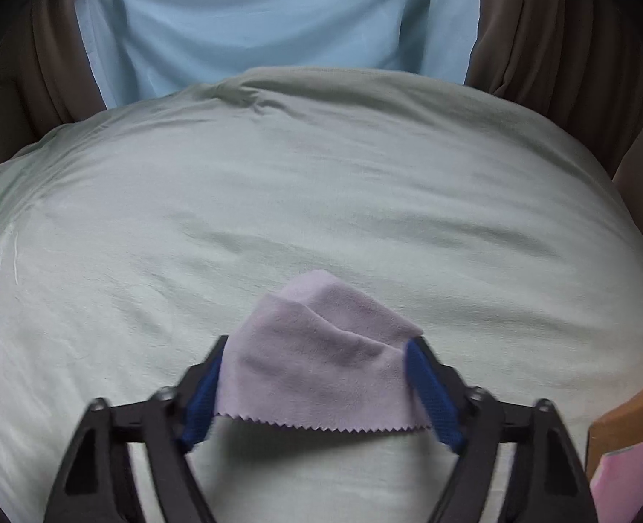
Compute the depth difference, the pale green bed at (319, 202) minus the crumpled lilac cloth at (319, 364). I need it in cm. Format: JSON

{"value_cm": 7.5}

Depth estimate for the spot at pixel (164, 83), please. I need it in cm. Format: JSON

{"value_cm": 56.1}

Estimate the camera's range to the spot at pixel (198, 344). I need it in cm. Format: JSON

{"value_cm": 11.4}

quick q: the spot at pixel (455, 413) farther from cam than the spot at pixel (244, 436)? Format: JSON

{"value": false}

Please compute the straight-line distance between the crumpled lilac cloth at (319, 364) and the pale green bed at (319, 202). I need it in cm. Format: JSON

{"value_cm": 11.0}

